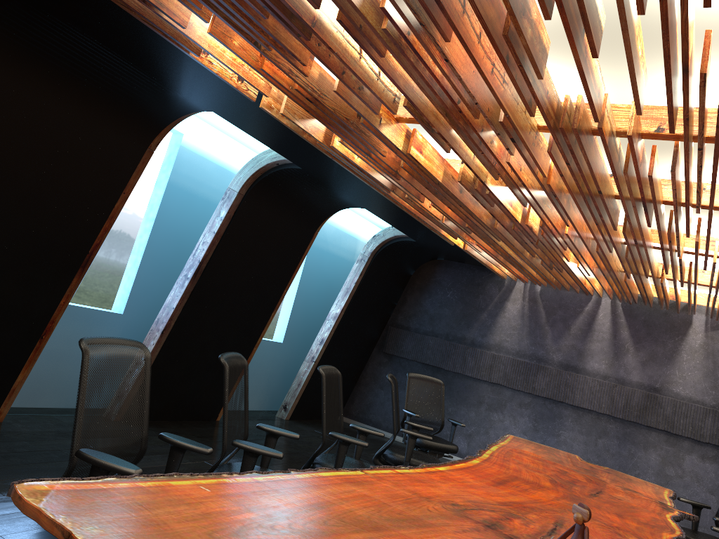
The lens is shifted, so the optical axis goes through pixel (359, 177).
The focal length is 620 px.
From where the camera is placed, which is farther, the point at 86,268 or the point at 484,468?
the point at 86,268

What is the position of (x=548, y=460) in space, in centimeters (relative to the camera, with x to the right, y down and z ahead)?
(184, 276, 599)

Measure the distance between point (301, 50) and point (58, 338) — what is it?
4695mm

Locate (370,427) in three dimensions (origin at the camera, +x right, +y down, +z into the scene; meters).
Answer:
(0.18, 4.19, 10.33)

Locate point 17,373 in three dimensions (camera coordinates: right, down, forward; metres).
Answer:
(-2.99, 1.72, 5.38)

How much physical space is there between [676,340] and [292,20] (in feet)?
26.6

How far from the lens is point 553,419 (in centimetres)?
912

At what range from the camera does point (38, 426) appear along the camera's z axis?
18.4 feet

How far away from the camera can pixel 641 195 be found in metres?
4.22

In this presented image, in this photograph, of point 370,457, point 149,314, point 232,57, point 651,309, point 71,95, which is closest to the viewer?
point 232,57

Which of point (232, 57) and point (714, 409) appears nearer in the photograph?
point (232, 57)

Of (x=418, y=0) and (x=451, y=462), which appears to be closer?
(x=418, y=0)

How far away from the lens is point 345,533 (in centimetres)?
236

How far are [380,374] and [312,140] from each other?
6631 mm

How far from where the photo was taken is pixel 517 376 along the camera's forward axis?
9.53 m

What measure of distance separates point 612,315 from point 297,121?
22.1 ft

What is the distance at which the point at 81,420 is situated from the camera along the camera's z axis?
266 centimetres

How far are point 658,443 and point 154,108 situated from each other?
7.89m

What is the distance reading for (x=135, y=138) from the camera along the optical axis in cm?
546

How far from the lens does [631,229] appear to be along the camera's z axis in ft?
16.9

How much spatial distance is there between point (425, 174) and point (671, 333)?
581cm

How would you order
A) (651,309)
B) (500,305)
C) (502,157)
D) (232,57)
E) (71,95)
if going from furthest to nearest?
(500,305) → (651,309) → (71,95) → (502,157) → (232,57)

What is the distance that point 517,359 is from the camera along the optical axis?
960 cm
